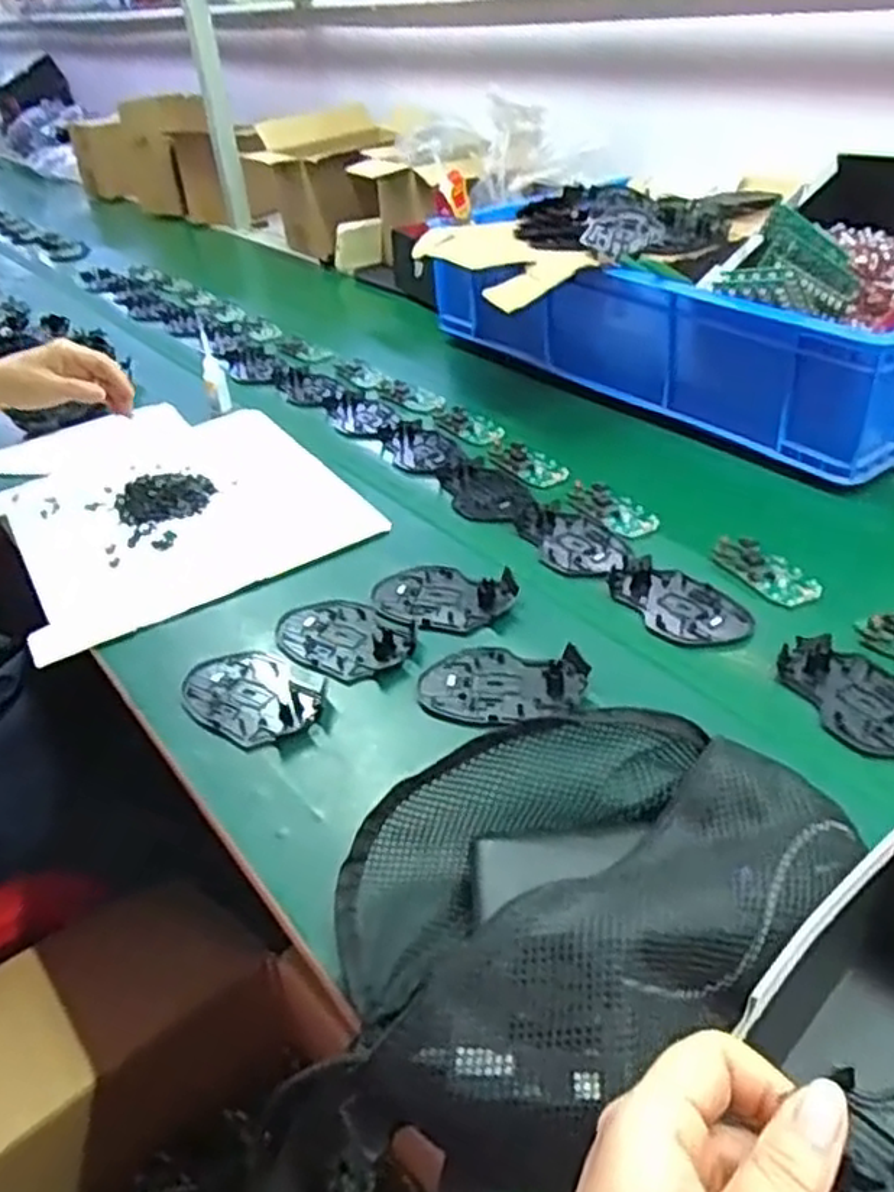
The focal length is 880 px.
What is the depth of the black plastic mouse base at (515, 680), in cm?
61.7
